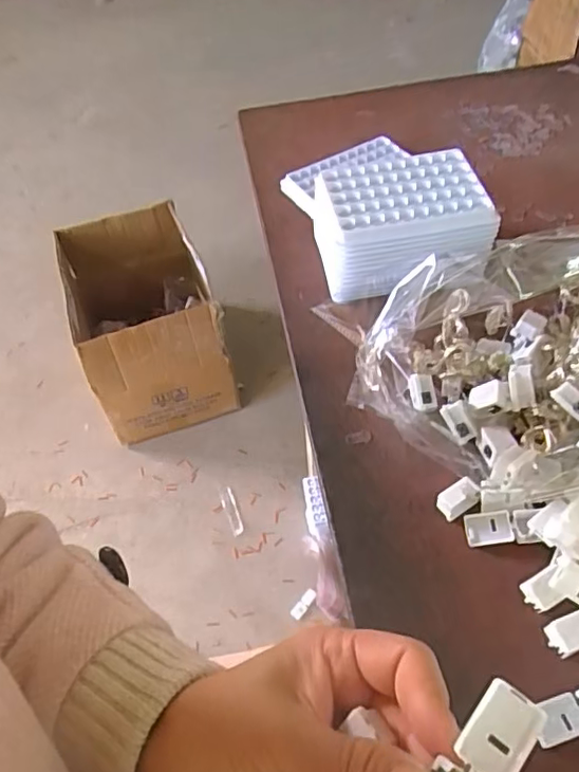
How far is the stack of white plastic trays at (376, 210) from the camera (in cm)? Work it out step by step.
Opposite edges: (315, 244), (475, 173)
Actual size ≈ 15.4 cm
Size in pixels = √((475 - 315)² + (244 - 173)²) = 175 px
Focal length ≈ 600 px
Depth = focal length · actual size / size in pixels = 600 · 15.4 / 175 = 52.8 cm
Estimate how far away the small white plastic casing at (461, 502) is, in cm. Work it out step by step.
Opposite edges: (440, 512), (477, 486)
Actual size ≈ 2.9 cm
Size in pixels = √((477 - 440)² + (512 - 486)²) = 45 px
Depth = focal length · actual size / size in pixels = 600 · 2.9 / 45 = 38.7 cm
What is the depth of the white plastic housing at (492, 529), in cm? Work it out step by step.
Opposite edges: (464, 532), (512, 526)
Actual size ≈ 3.0 cm
Size in pixels = √((512 - 464)² + (532 - 526)²) = 48 px
Depth = focal length · actual size / size in pixels = 600 · 3.0 / 48 = 37.5 cm
